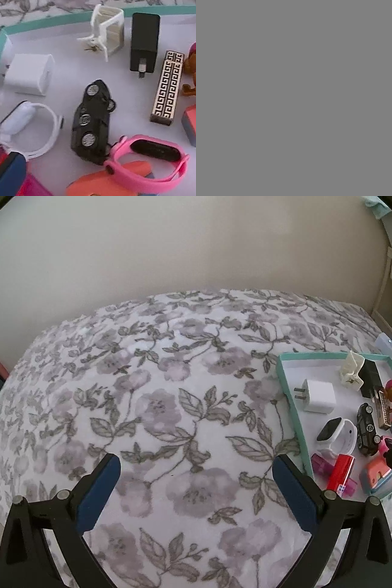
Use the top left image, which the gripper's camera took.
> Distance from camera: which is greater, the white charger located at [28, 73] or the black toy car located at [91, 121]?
the white charger
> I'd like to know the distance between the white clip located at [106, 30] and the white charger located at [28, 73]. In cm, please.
roughly 8.7cm
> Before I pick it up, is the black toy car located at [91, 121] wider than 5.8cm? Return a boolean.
false
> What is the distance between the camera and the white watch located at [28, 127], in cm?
roughly 19.7cm
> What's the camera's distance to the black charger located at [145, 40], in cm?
roughly 19.8cm
